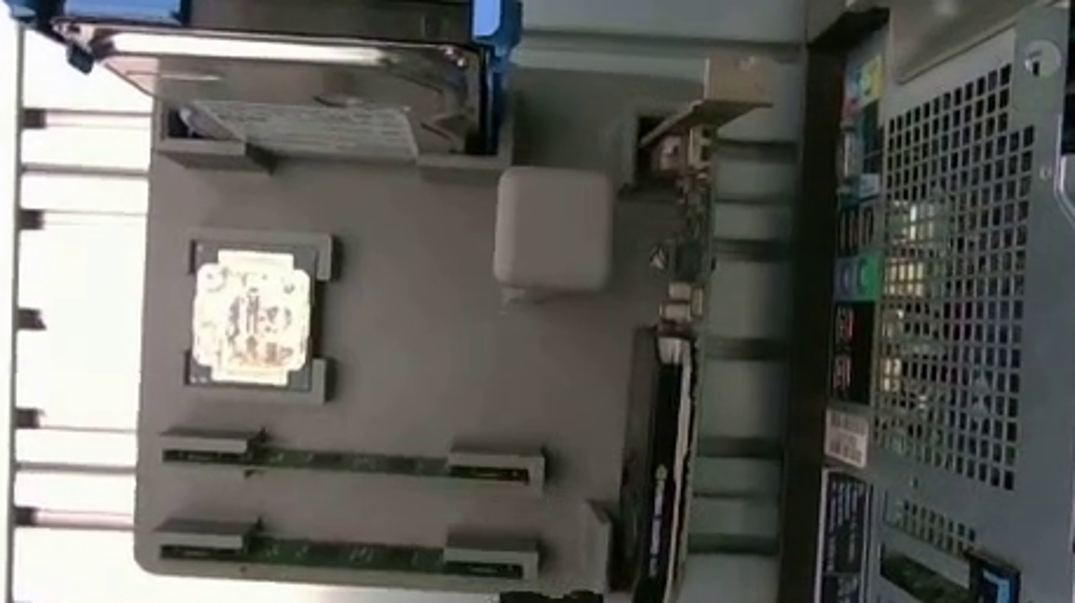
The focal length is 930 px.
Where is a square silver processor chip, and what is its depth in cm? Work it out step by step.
Location: (252, 294)
Endpoints: (247, 384), (256, 251)
Size in the image = √((256 − 247)² + (384 − 251)²) = 133 px
Physical size ≈ 5.0 cm
Distance from the camera = focal length × physical size ÷ size in the image = 930 × 5.0 ÷ 133 = 35.0 cm
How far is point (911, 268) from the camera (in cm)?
29.1
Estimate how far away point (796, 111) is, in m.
0.37
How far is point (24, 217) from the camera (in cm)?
37.0
